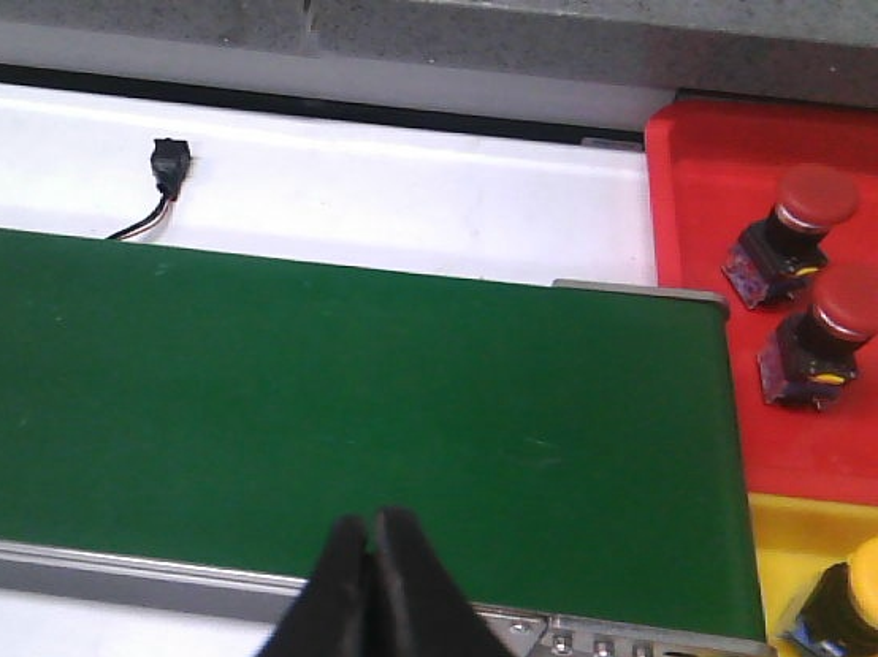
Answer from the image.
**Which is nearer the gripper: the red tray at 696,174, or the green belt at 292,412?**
The green belt.

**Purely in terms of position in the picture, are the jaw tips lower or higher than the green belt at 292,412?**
Lower.

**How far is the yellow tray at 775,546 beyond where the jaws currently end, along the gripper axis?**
208 mm.

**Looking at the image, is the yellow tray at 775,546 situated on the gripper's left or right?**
Right.

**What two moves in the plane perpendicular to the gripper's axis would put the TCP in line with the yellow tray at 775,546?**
181 mm right, then 133 mm down.

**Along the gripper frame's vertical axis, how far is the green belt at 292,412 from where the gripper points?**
62 mm down.

